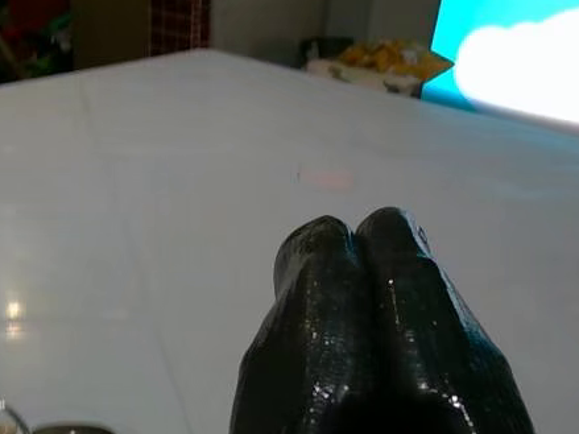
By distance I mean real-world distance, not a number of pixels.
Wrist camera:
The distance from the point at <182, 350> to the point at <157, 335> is 0.016 meters.
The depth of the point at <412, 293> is 0.067 meters.
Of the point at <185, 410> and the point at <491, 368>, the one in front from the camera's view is the point at <491, 368>.
